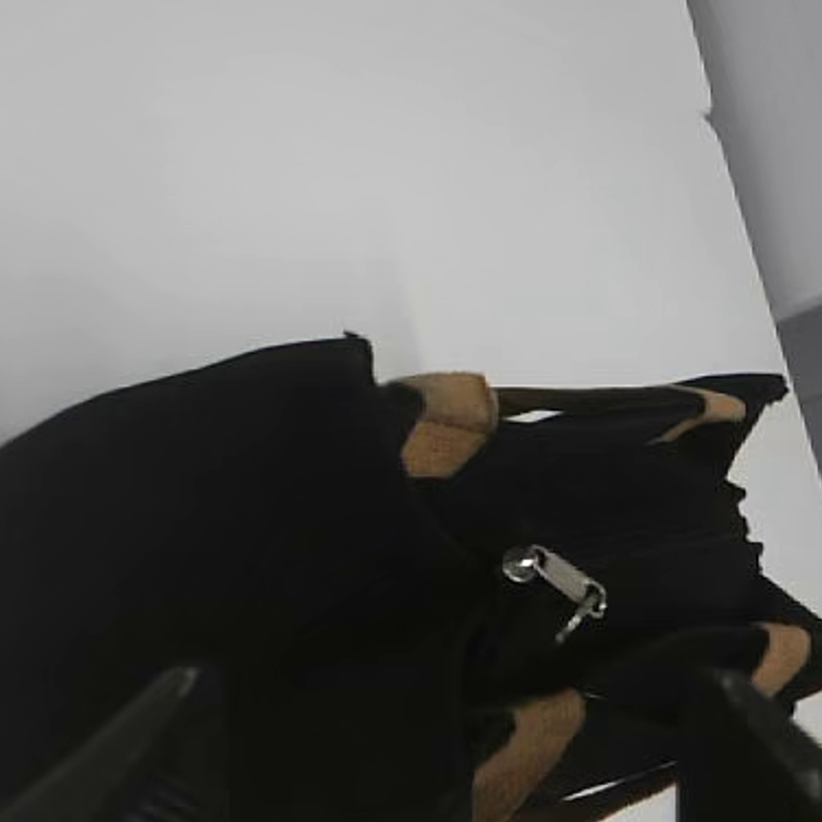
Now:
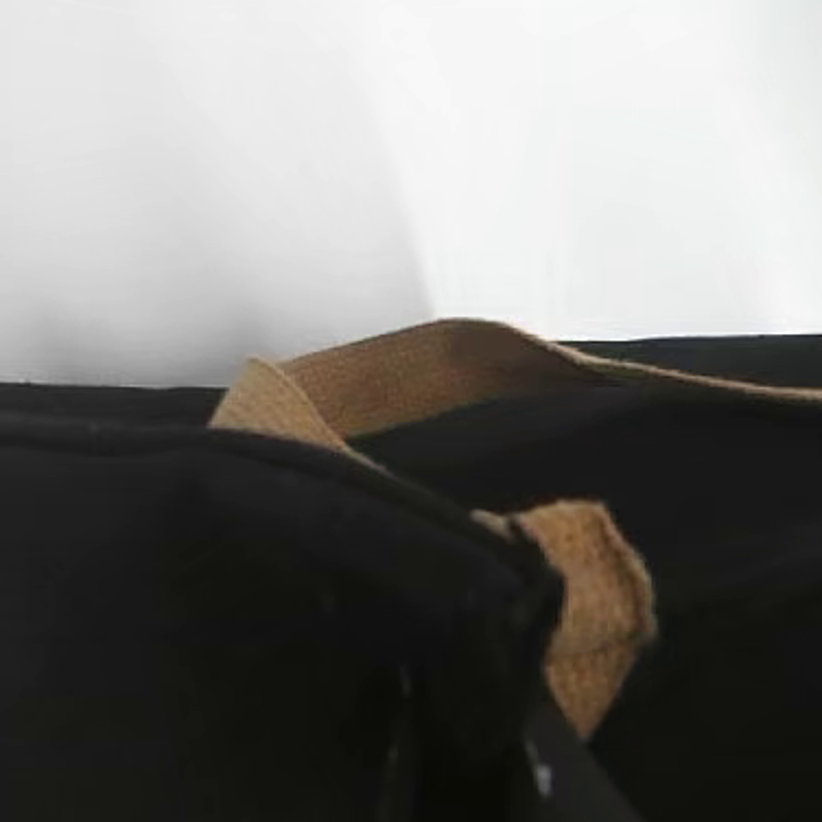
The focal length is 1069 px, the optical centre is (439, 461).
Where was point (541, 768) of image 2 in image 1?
on the gripper
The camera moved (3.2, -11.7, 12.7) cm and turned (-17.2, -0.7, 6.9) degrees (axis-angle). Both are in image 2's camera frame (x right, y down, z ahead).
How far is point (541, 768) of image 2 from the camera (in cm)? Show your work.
Match in image 1: it moves with the camera, so can't triangulate
Depth ≈ 8.2 cm
